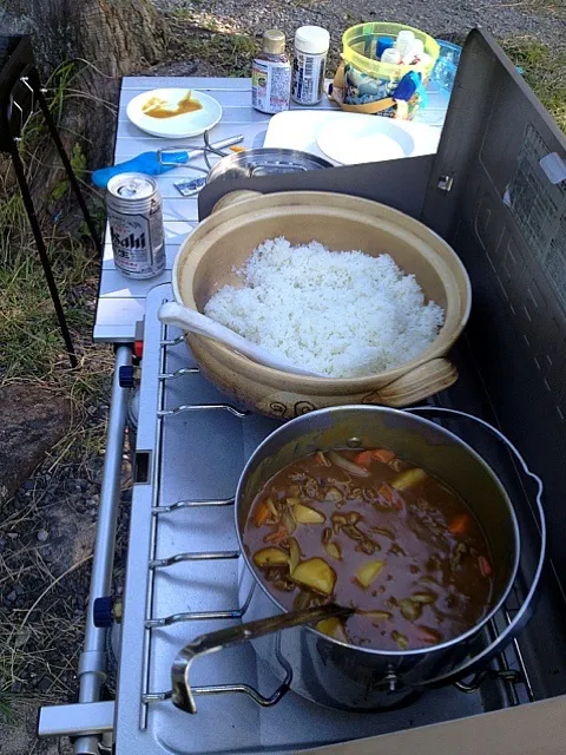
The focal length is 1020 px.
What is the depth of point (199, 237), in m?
1.055
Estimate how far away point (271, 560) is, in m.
0.874
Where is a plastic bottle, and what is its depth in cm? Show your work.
Position in the image: (271, 74)
Edge pixels: (269, 112), (274, 30)
Span in pixels = √((274 − 269)² + (112 − 30)²) = 82 px
Physical span ≈ 11.8 cm
Depth = focal length × physical span / span in pixels = 1020 × 11.8 / 82 = 146.8 cm
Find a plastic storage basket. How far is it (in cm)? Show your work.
Position in the image: (380, 74)
Edge pixels: (362, 24), (401, 117)
Span in pixels = √((401 − 362)² + (117 − 24)²) = 101 px
Physical span ≈ 14.4 cm
Depth = focal length × physical span / span in pixels = 1020 × 14.4 / 101 = 145.4 cm
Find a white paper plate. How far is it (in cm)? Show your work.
Position in the image: (374, 139)
Edge pixels: (316, 139), (439, 137)
Span in pixels = √((439 − 316)² + (139 − 137)²) = 123 px
Physical span ≈ 16.5 cm
Depth = focal length × physical span / span in pixels = 1020 × 16.5 / 123 = 136.8 cm
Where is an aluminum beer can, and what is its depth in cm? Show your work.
Position in the image: (136, 225)
Edge pixels: (129, 174), (143, 277)
Span in pixels = √((143 − 129)² + (277 − 174)²) = 104 px
Physical span ≈ 12.1 cm
Depth = focal length × physical span / span in pixels = 1020 × 12.1 / 104 = 118.7 cm
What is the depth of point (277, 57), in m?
1.432
